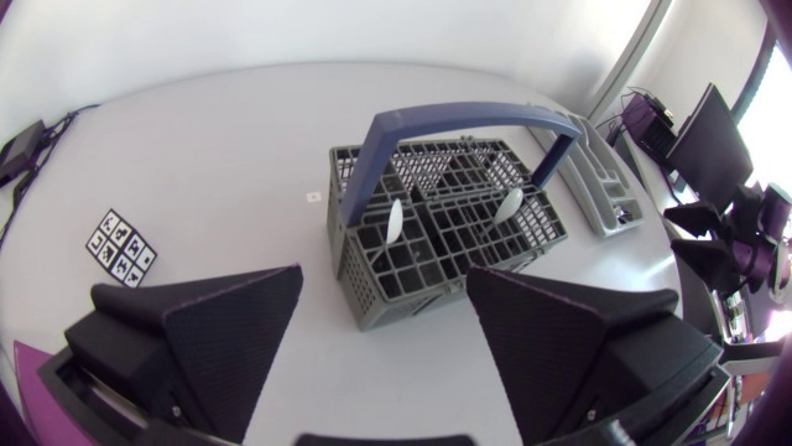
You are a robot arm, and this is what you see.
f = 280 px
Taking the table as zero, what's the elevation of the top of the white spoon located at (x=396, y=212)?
It reaches 14.3 centimetres.
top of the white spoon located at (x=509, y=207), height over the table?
Its top is 15.6 centimetres up.
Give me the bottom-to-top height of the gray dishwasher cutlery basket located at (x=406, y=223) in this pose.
It's 21.7 centimetres tall.
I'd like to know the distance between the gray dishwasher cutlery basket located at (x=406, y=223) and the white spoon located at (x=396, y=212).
Estimated: 2.7 centimetres.
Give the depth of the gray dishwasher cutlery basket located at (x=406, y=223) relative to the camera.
21.8 centimetres.
